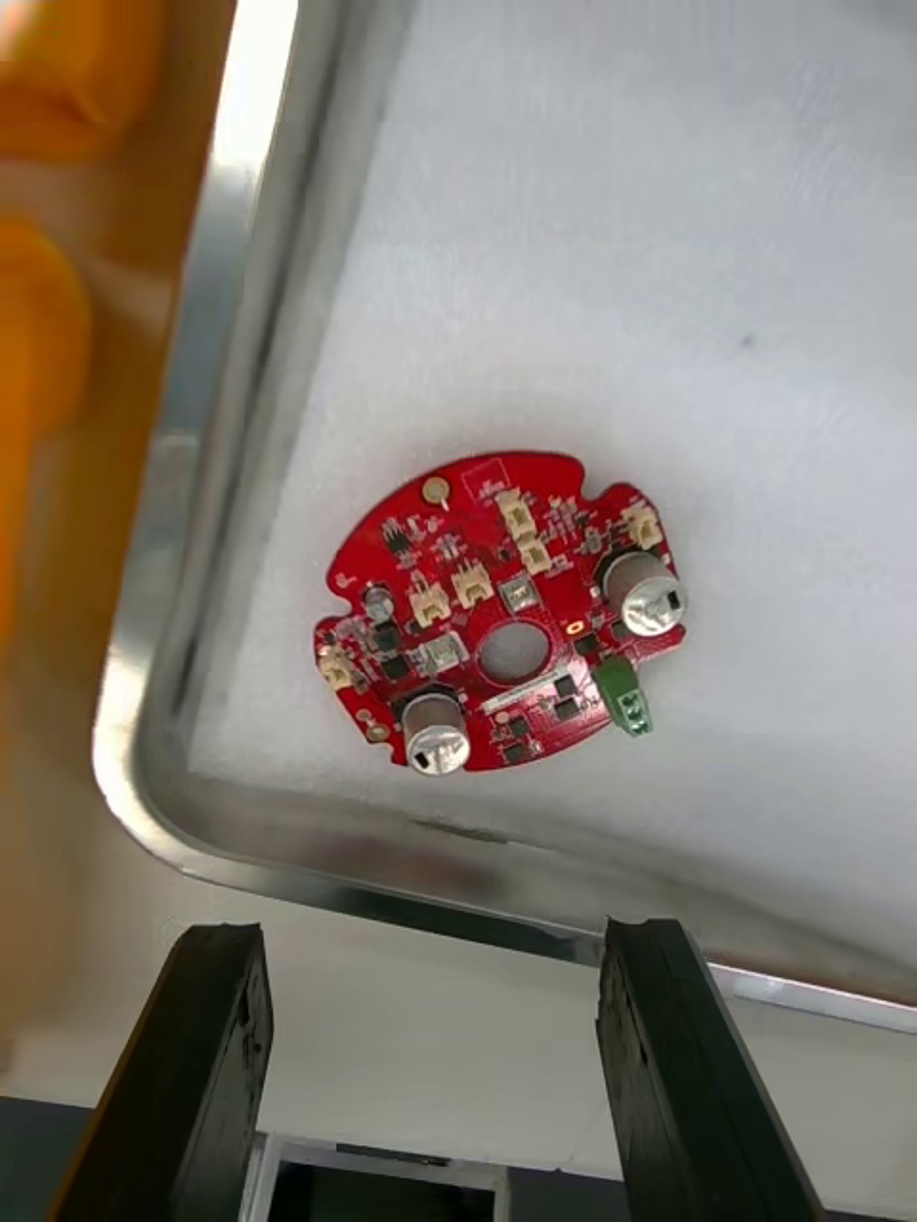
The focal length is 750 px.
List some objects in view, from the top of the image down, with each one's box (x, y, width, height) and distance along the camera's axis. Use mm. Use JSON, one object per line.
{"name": "orange plastic object", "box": [0, 0, 164, 160], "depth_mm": 149}
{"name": "metal tray", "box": [94, 0, 823, 1031], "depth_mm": 141}
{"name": "red circuit board", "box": [315, 451, 369, 320], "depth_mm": 176}

